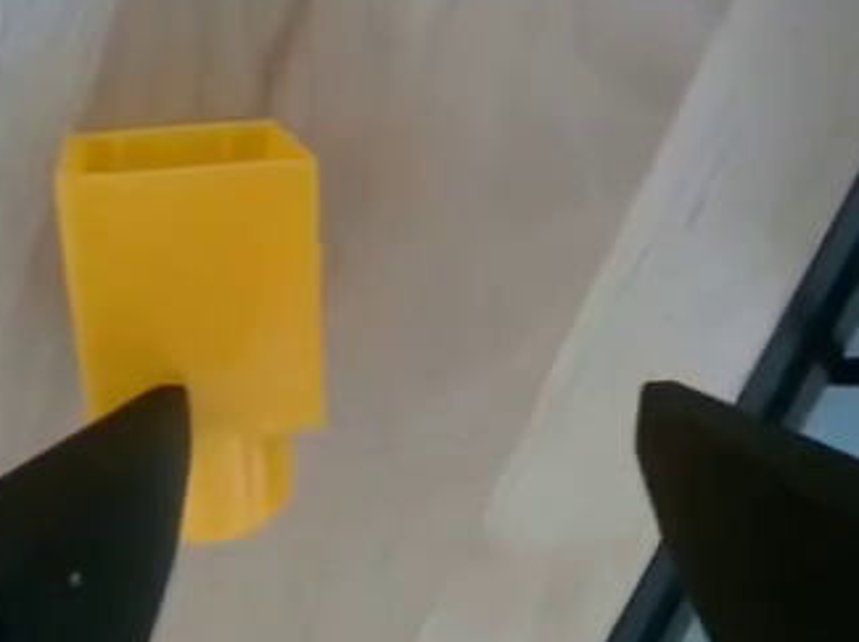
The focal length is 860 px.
Am I, at my fingertips, closer than 1.4 centimetres to the yellow brick seen at column 194, row 321? Return a boolean.
False
